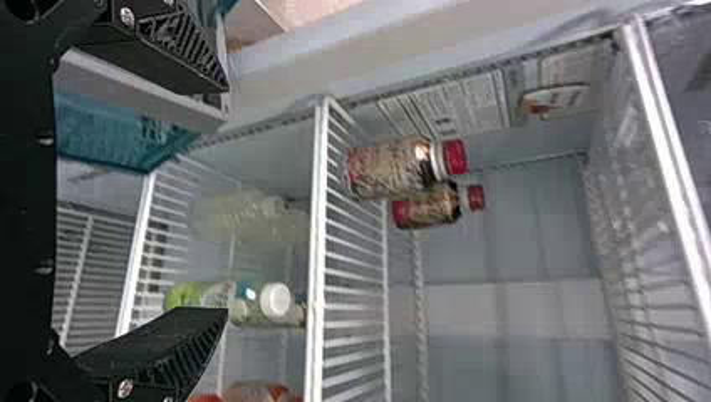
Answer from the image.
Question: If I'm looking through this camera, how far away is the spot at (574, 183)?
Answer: 57.9 centimeters.

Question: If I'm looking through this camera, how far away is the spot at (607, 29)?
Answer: 31.8 centimeters.

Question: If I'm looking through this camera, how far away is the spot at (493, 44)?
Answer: 33.8 centimeters.

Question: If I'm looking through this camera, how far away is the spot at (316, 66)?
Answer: 37.1 centimeters.

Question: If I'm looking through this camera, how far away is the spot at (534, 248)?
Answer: 58.5 centimeters.

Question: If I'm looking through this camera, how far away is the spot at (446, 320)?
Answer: 60.2 centimeters.

